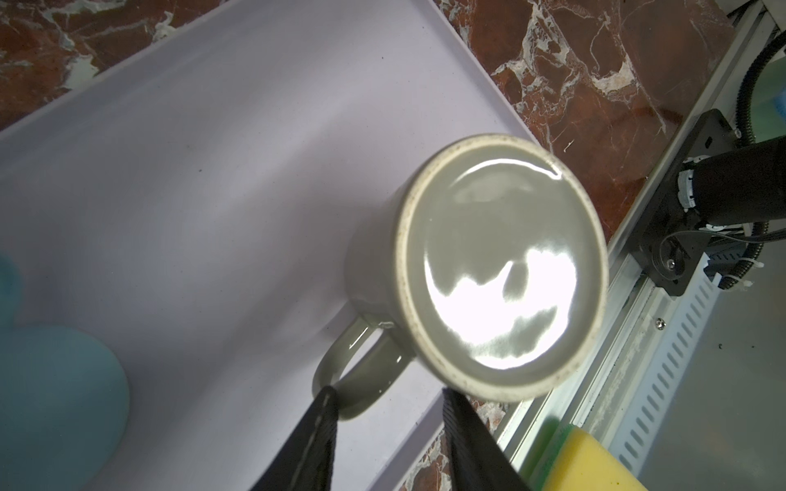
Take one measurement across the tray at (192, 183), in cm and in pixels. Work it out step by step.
True size ~ 29.7 cm
Edges: (87, 331), (500, 94)
Size in pixels = sqrt((500 - 87)**2 + (331 - 94)**2) = 476 px
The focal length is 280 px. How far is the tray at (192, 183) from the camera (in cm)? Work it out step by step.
Distance = focal length * true size / size in pixels = 280 * 29.7 / 476 = 17.5 cm
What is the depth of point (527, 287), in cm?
8.7
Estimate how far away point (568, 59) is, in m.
0.258
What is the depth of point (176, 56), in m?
0.162
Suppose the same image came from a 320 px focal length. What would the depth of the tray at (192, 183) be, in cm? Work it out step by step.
Distance = focal length * true size / size in pixels = 320 * 29.7 / 476 = 20.0 cm
